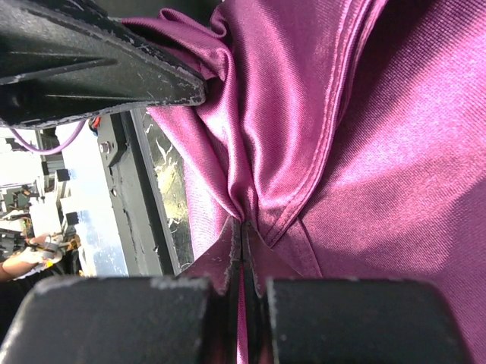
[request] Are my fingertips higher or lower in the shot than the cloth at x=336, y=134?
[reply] lower
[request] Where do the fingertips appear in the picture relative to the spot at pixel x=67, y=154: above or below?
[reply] below
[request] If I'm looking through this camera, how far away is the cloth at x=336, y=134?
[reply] 10.3 centimetres
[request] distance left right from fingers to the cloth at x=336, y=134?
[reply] right by 3.3 centimetres
